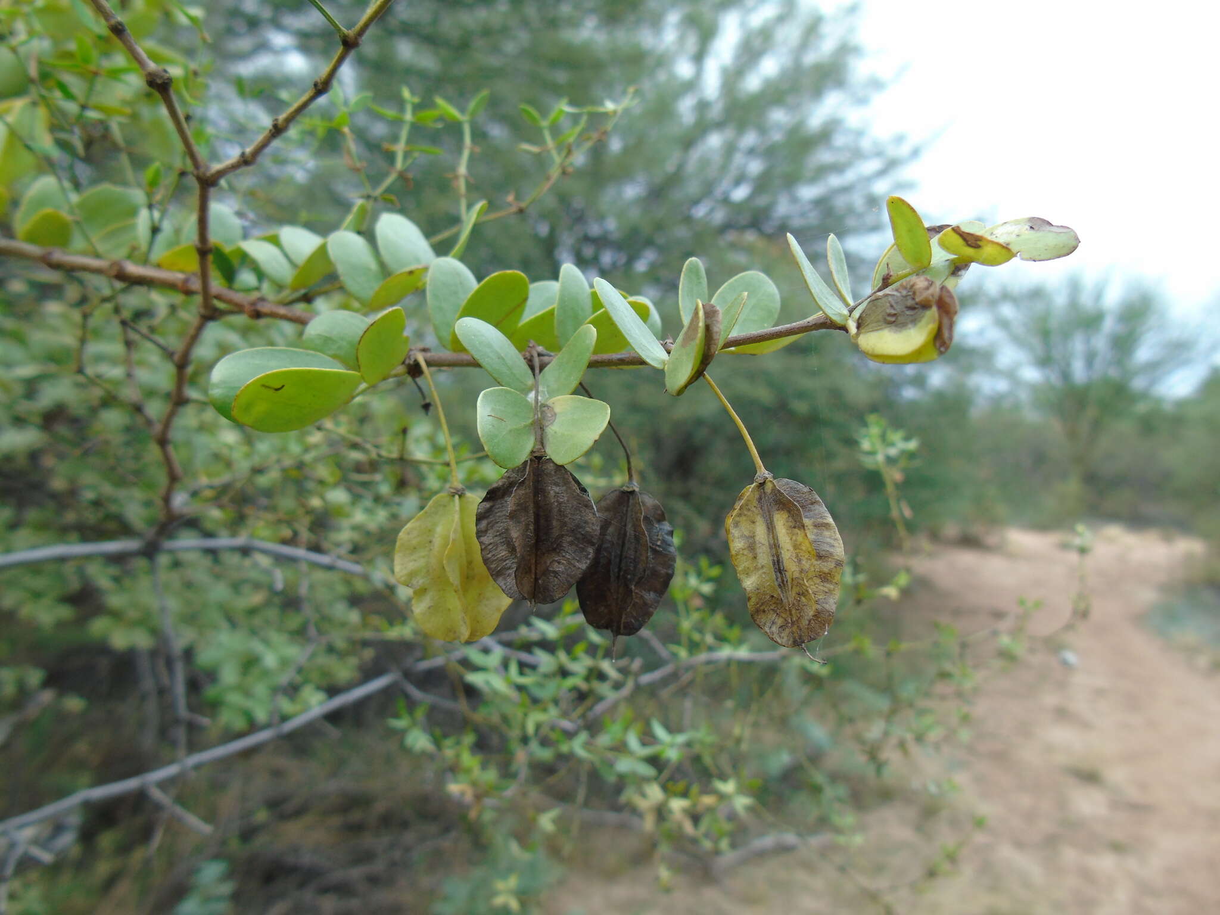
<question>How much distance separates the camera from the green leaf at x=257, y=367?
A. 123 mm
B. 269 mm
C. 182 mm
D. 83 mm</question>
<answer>A</answer>
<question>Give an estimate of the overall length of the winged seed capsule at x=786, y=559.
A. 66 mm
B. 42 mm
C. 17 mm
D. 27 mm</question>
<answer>D</answer>
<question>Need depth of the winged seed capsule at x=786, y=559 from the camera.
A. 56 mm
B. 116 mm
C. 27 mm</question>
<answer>B</answer>
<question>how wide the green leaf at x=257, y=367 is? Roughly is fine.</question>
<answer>15 mm</answer>
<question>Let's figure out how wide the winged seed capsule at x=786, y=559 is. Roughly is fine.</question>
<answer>17 mm</answer>
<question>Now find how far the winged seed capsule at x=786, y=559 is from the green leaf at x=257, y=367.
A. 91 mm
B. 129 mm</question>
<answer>A</answer>
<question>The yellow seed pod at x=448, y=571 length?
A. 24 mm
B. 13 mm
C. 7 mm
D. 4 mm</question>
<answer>A</answer>
